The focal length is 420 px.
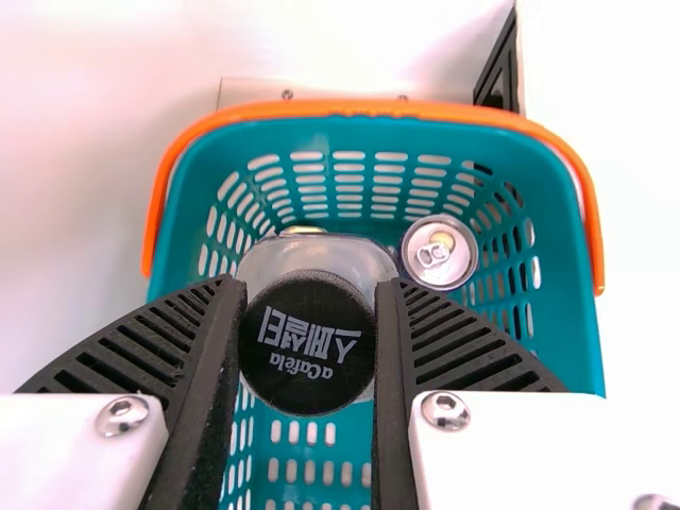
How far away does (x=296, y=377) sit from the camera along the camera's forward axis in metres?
0.111

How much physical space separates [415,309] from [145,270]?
19.2cm

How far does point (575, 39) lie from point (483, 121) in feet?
0.486

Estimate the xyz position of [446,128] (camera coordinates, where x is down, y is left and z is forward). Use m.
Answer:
(-0.085, -0.075, 0.290)

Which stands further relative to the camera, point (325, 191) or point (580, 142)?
point (325, 191)

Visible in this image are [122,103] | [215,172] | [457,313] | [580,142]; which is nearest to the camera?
[457,313]

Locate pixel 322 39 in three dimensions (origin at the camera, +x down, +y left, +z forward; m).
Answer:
(-0.219, 0.018, 0.433)

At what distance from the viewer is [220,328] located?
0.098 m

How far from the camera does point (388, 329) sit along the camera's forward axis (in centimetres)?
9.9

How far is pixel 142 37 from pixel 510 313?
382mm

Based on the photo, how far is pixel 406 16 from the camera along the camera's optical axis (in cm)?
39.7

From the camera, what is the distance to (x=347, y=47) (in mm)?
441

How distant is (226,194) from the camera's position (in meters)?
0.324

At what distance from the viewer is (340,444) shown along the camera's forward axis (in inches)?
16.00

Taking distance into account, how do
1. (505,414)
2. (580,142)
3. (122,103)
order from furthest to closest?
1. (122,103)
2. (580,142)
3. (505,414)

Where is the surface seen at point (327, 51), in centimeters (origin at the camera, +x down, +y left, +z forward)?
(-21.4, 1.3, 44.9)

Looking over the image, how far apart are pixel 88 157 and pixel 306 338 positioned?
0.303 meters

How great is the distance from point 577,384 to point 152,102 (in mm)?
405

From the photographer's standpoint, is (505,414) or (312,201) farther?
(312,201)

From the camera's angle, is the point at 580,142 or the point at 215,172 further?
the point at 580,142

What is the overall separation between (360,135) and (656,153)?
0.765ft

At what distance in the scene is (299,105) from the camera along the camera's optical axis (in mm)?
291

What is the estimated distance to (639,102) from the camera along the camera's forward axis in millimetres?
332
